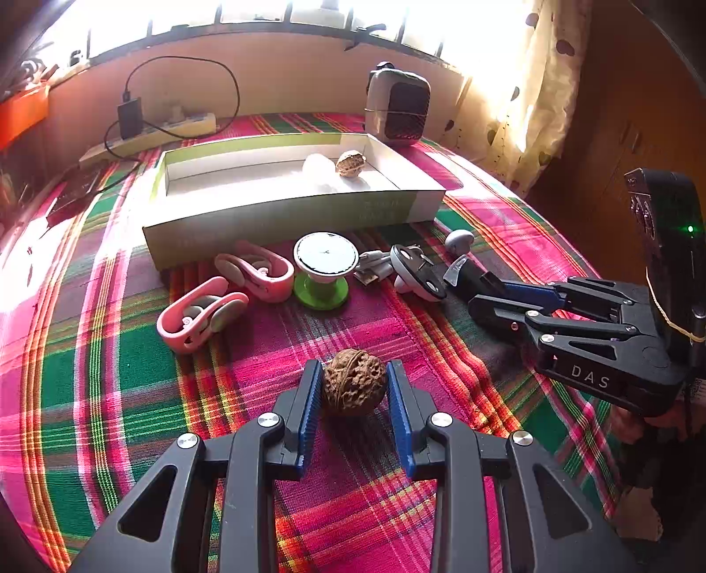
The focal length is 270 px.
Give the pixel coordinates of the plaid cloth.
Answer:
(110, 375)

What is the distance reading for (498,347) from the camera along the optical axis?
0.161 m

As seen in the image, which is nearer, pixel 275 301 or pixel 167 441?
pixel 167 441

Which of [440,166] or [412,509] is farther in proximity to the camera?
[440,166]

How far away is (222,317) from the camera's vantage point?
127 millimetres

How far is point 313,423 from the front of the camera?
0.292ft

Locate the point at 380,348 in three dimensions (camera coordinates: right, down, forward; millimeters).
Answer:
(15, 27, 147)

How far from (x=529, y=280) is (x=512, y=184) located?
737 millimetres

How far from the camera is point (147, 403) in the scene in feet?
0.322

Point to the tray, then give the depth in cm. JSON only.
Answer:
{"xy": [287, 220], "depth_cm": 17.5}

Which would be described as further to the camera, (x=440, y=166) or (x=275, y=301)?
(x=440, y=166)

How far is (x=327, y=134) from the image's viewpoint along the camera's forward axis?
27.4 centimetres

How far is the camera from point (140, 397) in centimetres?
9.9

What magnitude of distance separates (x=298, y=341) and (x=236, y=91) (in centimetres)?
54.5

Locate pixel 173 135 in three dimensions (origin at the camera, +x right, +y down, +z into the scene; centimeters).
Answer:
(-28.4, -25.8, 30.1)

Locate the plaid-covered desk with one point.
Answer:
(110, 396)

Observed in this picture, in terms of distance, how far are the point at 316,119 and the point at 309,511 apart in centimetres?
58.8

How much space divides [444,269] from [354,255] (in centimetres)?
9.2

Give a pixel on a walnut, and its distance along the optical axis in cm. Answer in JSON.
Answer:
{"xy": [354, 381], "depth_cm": 10.7}

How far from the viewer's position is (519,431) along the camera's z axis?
6.6cm

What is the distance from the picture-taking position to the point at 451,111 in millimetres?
651
